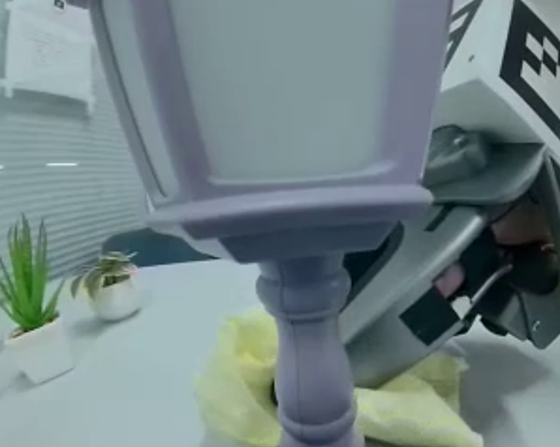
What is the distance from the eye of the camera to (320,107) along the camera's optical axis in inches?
1.82

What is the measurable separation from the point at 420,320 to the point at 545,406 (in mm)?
121

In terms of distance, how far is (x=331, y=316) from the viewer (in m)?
0.054

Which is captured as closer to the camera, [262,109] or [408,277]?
[262,109]

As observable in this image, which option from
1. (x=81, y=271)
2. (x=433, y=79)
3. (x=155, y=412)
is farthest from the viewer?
(x=81, y=271)

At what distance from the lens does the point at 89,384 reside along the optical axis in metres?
0.184

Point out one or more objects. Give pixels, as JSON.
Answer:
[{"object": "lamp", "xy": [284, 34]}]

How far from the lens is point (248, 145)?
47 mm

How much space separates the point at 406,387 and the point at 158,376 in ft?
0.590

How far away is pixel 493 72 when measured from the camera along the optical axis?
0.227 feet

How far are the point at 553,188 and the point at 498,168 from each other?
2.0 centimetres

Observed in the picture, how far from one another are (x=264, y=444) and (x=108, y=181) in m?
1.090

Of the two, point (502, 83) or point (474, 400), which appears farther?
point (474, 400)

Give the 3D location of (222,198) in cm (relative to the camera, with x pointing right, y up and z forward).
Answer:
(-0.9, 0.4, 4.8)

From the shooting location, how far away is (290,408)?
0.053 meters

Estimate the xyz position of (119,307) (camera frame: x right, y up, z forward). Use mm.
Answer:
(-186, -84, 302)

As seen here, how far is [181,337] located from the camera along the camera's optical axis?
0.247 m

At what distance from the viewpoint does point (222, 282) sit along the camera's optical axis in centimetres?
41.1
